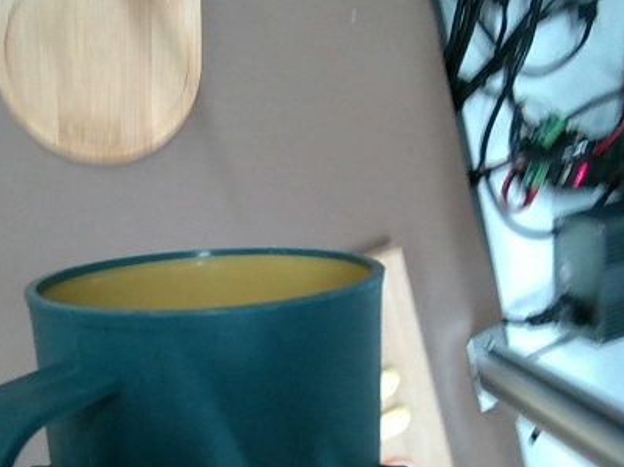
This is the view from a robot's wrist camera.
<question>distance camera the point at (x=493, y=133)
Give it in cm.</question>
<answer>55.0</answer>
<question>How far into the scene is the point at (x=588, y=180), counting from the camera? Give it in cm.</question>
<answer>56.7</answer>
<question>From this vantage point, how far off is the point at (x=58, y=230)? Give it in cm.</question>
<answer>42.2</answer>
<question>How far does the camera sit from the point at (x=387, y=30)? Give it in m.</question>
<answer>0.489</answer>
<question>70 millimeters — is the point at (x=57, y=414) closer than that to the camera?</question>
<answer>no</answer>
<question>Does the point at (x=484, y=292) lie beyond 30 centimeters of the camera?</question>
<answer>yes</answer>
